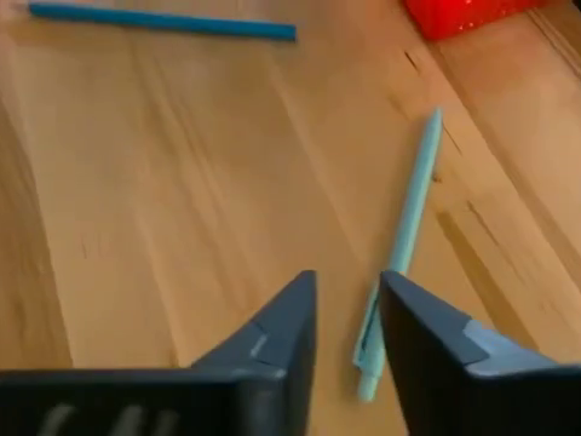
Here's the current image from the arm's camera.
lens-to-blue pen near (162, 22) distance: 23 centimeters
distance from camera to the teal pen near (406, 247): 18 centimeters
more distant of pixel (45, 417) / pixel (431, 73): pixel (431, 73)
